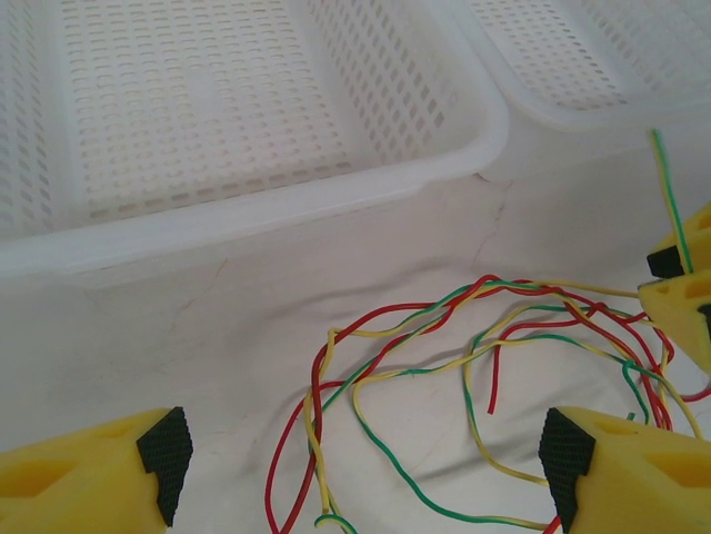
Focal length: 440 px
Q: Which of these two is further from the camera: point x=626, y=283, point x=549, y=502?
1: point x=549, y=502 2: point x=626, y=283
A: 2
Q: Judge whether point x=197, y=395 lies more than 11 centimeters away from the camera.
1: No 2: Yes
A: 2
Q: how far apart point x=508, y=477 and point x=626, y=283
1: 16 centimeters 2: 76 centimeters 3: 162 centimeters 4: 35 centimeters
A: 1
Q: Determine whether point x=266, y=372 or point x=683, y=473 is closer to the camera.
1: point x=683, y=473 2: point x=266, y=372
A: 1
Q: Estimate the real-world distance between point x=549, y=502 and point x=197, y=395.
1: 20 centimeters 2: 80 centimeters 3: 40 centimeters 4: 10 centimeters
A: 1
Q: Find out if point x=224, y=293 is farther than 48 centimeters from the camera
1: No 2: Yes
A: 1
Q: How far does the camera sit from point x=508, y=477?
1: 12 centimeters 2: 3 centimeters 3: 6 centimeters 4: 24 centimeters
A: 4
